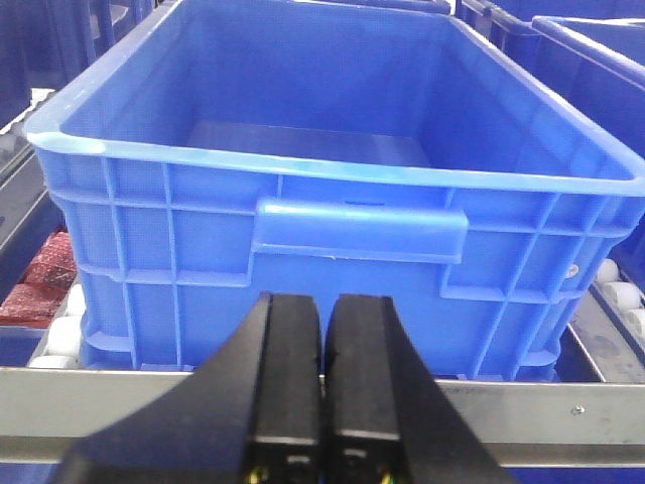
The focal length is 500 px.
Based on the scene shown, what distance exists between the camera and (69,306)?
38.2cm

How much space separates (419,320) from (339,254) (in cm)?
8.7

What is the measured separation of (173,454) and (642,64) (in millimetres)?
809

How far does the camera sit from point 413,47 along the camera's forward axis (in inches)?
23.66

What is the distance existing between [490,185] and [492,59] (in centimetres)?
24.9

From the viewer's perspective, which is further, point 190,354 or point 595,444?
point 595,444

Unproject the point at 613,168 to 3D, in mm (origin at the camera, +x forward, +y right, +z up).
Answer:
(285, 172, 29)

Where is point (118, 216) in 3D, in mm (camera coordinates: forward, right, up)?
(260, -100, 2)

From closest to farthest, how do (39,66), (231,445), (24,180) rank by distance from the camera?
1. (231,445)
2. (24,180)
3. (39,66)

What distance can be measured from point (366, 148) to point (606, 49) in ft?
0.898

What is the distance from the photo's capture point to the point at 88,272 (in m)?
0.286

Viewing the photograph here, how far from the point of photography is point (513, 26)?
62.4 centimetres

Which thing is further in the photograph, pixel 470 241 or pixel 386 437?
pixel 470 241

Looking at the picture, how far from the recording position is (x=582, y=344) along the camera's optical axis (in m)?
0.372

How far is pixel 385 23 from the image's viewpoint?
585mm

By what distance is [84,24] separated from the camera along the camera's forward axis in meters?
0.619

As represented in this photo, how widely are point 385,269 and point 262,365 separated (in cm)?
20.3

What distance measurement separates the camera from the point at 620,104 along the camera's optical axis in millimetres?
470

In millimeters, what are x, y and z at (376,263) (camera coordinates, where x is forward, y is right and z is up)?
(281, 37, -24)

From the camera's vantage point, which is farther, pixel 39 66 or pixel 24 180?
pixel 39 66

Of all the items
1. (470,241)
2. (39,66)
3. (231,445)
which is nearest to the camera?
(231,445)

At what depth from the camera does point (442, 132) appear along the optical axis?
567 mm

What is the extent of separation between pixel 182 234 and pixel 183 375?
0.335 feet
